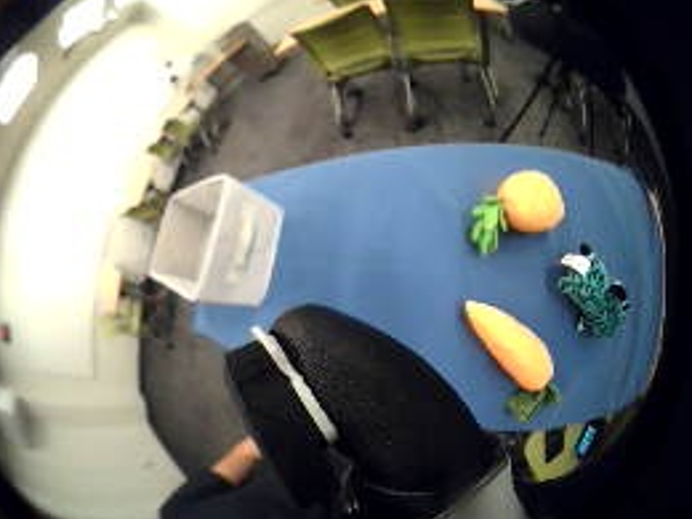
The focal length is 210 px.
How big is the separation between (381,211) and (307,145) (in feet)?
4.61

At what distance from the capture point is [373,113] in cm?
130.9

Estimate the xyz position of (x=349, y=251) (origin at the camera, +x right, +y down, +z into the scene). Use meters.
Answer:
(0.008, -0.014, 0.379)

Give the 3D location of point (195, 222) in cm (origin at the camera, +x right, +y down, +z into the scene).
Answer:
(-44.5, -10.9, 50.2)

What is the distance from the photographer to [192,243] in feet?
1.64

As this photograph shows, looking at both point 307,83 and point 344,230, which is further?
point 307,83

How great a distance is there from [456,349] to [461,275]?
0.11 m

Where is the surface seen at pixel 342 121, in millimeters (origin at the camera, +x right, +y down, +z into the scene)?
(26, -977, 1302)

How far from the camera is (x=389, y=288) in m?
0.34

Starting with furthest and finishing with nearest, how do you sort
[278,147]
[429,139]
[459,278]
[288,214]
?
[278,147] > [429,139] > [288,214] > [459,278]

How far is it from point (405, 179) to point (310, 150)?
4.354ft

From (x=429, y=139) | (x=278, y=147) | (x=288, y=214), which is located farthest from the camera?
(x=278, y=147)

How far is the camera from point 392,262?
13.86 inches

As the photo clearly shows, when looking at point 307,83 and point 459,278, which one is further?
point 307,83

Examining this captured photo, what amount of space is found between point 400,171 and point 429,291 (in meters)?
0.22

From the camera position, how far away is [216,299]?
11.58 inches

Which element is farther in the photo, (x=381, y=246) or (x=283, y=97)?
(x=283, y=97)

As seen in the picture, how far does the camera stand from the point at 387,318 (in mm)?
335

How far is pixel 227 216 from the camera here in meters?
0.30

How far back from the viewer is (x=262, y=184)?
496 millimetres

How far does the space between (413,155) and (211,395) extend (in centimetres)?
196.1

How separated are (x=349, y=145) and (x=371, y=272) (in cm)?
126.3

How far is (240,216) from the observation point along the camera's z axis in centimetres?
32.4
